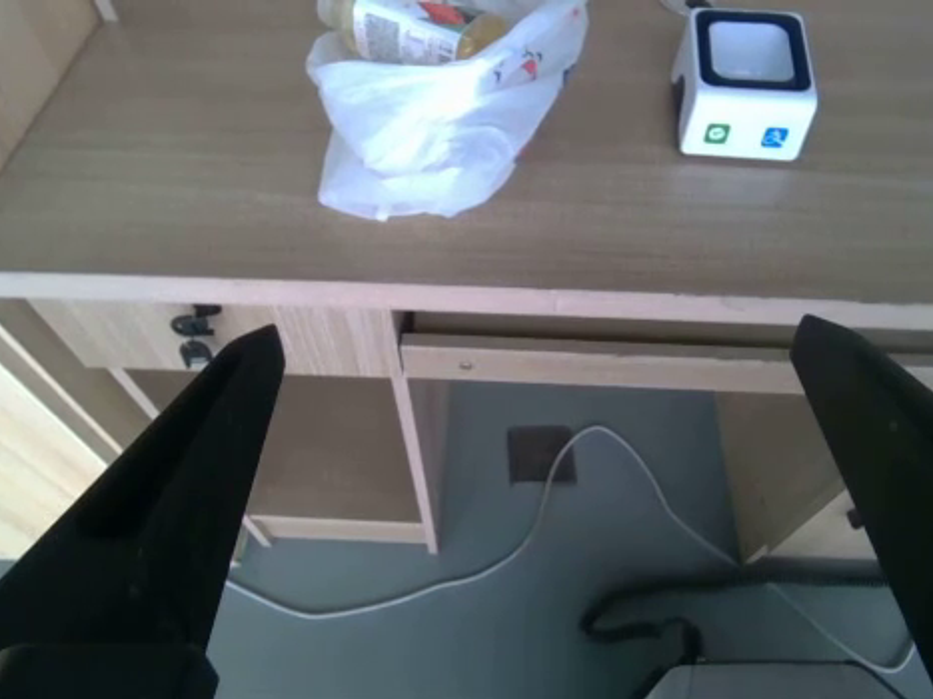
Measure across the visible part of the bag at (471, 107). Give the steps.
Physical span: about 14.5 cm
Opposite edges: (329, 116), (552, 103)
Span in the image = sqrt((552 - 329)^2 + (116 - 103)^2) = 223 px
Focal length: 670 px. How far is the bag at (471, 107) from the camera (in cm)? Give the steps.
Depth = focal length * physical span / span in the image = 670 * 14.5 / 223 = 43.6 cm
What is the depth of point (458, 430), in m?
1.165
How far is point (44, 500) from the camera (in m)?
0.777
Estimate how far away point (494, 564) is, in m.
1.036
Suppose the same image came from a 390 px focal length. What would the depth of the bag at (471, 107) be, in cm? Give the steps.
Depth = focal length * physical span / span in the image = 390 * 14.5 / 223 = 25.4 cm
